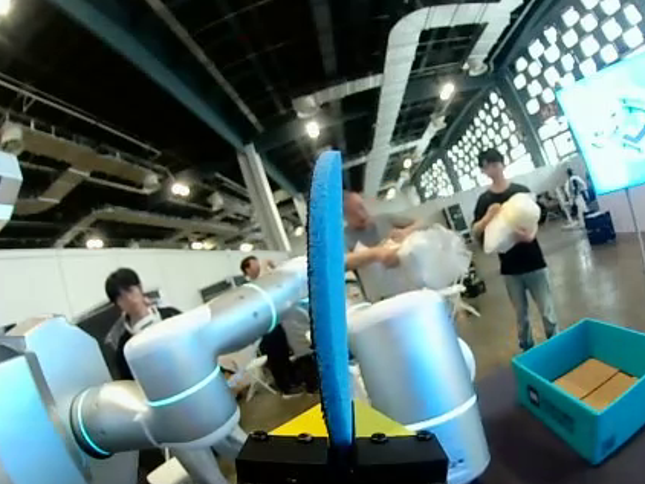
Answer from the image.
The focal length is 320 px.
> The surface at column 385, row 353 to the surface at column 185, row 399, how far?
28 centimeters.
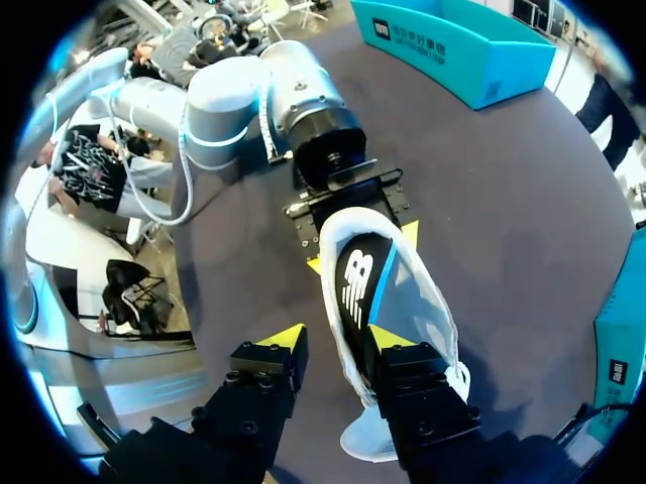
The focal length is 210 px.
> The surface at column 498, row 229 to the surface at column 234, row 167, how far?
45 centimeters.
